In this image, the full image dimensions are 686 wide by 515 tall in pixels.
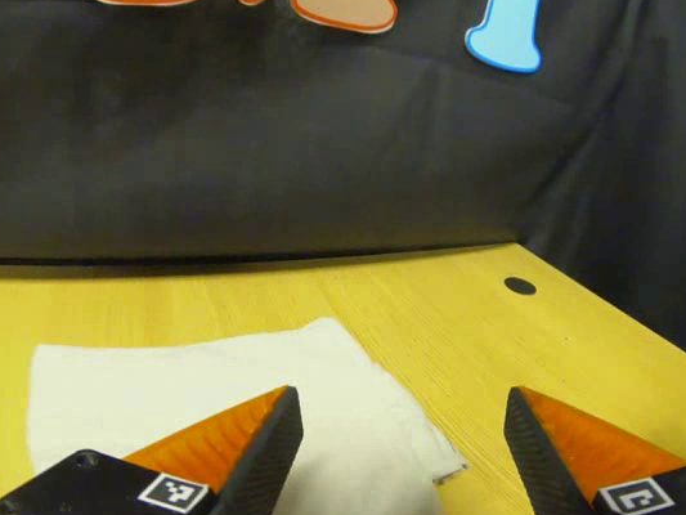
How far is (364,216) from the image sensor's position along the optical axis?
53.4 cm

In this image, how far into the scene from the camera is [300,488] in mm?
239

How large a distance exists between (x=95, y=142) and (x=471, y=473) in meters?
0.456

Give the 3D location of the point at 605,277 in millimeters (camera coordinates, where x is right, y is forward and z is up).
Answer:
(580, 783, -63)

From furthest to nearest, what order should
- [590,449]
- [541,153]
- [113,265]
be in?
[541,153]
[113,265]
[590,449]

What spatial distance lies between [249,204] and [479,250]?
1.413 ft

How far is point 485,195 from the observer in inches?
24.37

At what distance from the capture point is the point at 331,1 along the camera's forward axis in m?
0.339

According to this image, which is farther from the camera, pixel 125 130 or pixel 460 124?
pixel 460 124

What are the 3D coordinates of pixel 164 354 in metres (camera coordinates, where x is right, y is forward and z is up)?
(-0.159, 0.329, -0.098)

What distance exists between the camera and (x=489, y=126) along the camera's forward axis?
1.778ft

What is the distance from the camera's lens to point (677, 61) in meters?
0.556

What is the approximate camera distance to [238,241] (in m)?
0.464

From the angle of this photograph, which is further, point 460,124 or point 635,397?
point 460,124

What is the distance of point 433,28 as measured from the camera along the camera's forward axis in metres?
0.408

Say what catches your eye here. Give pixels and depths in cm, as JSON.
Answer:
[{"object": "yellow wooden table", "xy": [619, 354], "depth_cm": 45.0}, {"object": "folded trousers", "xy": [232, 394], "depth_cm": 30.8}]

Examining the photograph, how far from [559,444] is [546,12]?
0.646m

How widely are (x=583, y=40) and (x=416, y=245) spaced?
1.665ft
